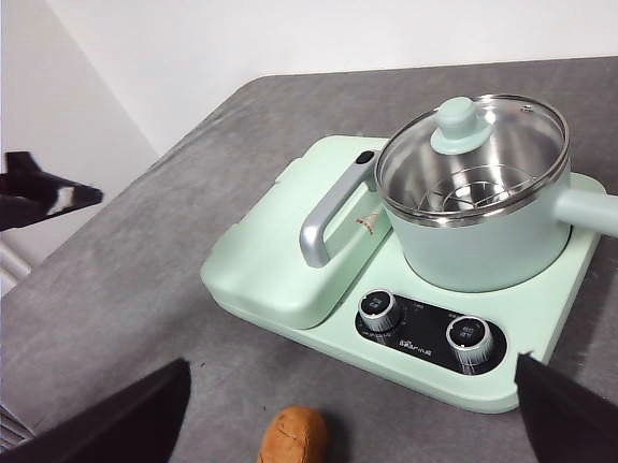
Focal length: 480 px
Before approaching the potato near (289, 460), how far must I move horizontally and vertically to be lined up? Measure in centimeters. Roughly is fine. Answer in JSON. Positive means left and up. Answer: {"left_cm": 5, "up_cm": -21}
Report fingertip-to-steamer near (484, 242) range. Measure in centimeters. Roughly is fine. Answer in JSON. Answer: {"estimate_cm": 26}
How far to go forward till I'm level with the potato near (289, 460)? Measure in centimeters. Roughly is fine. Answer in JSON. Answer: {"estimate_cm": 19}
